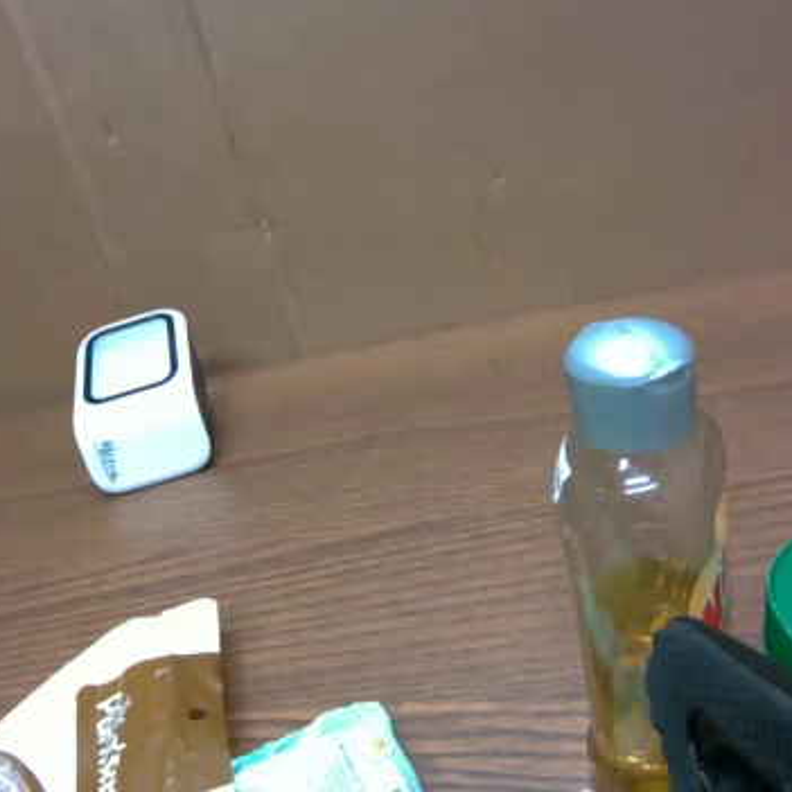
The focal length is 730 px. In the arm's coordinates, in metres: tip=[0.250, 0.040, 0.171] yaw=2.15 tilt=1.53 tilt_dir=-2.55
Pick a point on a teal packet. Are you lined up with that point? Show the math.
Teal packet: pixel (339, 757)
Where the gripper would land if lowered vertically: below the picture
Offset right in the picture ≈ -0.031 m
Offset up in the picture ≈ 0.104 m
Picture right, in the arm's axes = (cos(yaw), sin(yaw)) = (cos(2.15), sin(2.15)) = (-0.547, 0.837)
Picture up, in the arm's axes = (-sin(yaw), cos(yaw)) = (-0.837, -0.547)
Move = offset right × picture right + offset up × picture up = -0.031 × (-0.547, 0.837) + 0.104 × (-0.837, -0.547) = (-0.070, -0.083) m
Target = tip + move = (0.250, 0.040) + (-0.070, -0.083) = (0.180, -0.043) m
Distance to move = √((-0.070)² + (-0.083)²) = 0.109 m
Lined up (within 0.02 m)? 0.109 ≥ 0.02, so no
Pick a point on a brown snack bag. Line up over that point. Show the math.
Brown snack bag: pixel (118, 727)
Where the gripper would land if lowered vertically: below the picture
Offset right in the picture ≈ -0.118 m
Offset up in the picture ≈ 0.126 m
Picture right, in the arm's axes = (cos(yaw), sin(yaw)) = (cos(2.15), sin(2.15)) = (-0.547, 0.837)
Picture up, in the arm's axes = (-sin(yaw), cos(yaw)) = (-0.837, -0.547)
Move = offset right × picture right + offset up × picture up = -0.118 × (-0.547, 0.837) + 0.126 × (-0.837, -0.547) = (-0.041, -0.168) m
Target = tip + move = (0.250, 0.040) + (-0.041, -0.168) = (0.209, -0.128) m
Distance to move = √((-0.041)² + (-0.168)²) = 0.173 m
Already lined up (within 0.02 m)? 0.173 ≥ 0.02, so no
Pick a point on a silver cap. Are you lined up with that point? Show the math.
Silver cap: pixel (630, 366)
Where the gripper would land if lowered vertically: below the picture
Offset right in the picture ≈ 0.076 m
Offset up in the picture ≈ 0.092 m
Picture right, in the arm's axes = (cos(yaw), sin(yaw)) = (cos(2.15), sin(2.15)) = (-0.547, 0.837)
Picture up, in the arm's axes = (-sin(yaw), cos(yaw)) = (-0.837, -0.547)
Move = offset right × picture right + offset up × picture up = 0.076 × (-0.547, 0.837) + 0.092 × (-0.837, -0.547) = (-0.119, 0.013) m
Target = tip + move = (0.250, 0.040) + (-0.119, 0.013) = (0.131, 0.053) m
Distance to move = √((-0.119)² + 0.013²) = 0.120 m
Lined up (within 0.02 m)? 0.120 ≥ 0.02, so no
